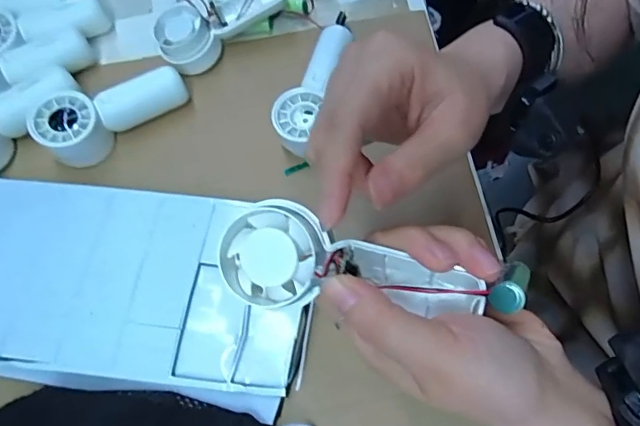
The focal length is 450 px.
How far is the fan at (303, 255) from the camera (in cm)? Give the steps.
Opposite edges: (221, 243), (526, 303)
True size ≈ 13.3 cm
Apparent size = √((526 - 221)² + (303 - 243)²) = 311 px
Distance = focal length · true size / apparent size = 450 · 13.3 / 311 = 19.2 cm
